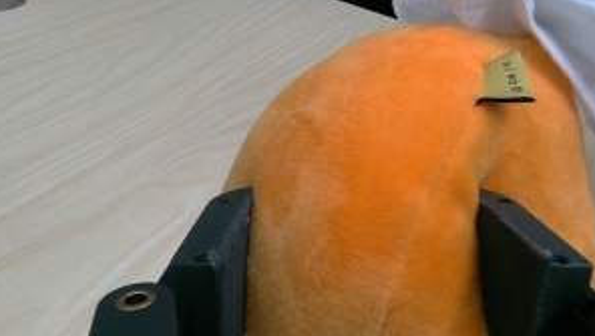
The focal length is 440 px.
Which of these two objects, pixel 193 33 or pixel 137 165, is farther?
pixel 193 33

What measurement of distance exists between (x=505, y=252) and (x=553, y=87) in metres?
0.051

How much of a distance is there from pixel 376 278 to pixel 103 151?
20.2cm

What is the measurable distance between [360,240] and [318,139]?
2.3 centimetres

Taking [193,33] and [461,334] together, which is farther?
[193,33]

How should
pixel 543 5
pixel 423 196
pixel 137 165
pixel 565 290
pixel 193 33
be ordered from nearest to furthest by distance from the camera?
1. pixel 565 290
2. pixel 423 196
3. pixel 543 5
4. pixel 137 165
5. pixel 193 33

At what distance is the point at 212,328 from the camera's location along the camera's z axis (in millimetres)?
69

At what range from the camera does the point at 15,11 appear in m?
0.367

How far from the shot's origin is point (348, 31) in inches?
16.27

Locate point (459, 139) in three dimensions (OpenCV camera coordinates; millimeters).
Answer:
(34, -6, 89)

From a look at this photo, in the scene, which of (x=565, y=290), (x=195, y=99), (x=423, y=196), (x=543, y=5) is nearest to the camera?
(x=565, y=290)

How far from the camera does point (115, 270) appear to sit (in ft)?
0.599

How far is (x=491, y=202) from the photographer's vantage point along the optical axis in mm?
85

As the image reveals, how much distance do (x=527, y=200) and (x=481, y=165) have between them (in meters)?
0.012

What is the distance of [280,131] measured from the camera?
9.9 centimetres

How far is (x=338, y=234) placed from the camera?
0.084 meters

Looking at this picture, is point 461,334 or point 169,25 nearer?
point 461,334

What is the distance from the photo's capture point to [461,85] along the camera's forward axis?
3.71 inches

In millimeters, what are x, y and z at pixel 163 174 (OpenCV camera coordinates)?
(-69, 3, 232)

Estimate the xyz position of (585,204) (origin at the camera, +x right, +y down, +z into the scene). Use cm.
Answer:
(6.4, 0.8, 9.2)

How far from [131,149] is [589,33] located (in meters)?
0.215

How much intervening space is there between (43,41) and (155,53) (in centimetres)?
8.0

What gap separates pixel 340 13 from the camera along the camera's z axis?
0.448 meters
